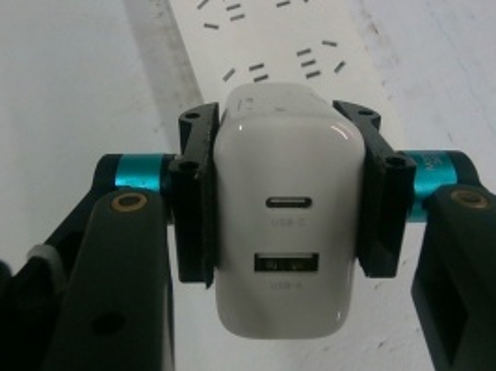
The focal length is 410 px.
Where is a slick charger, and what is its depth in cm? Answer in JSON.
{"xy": [283, 216], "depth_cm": 9.3}
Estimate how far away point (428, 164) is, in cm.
8.9
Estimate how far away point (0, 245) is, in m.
0.208
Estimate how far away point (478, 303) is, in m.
0.057
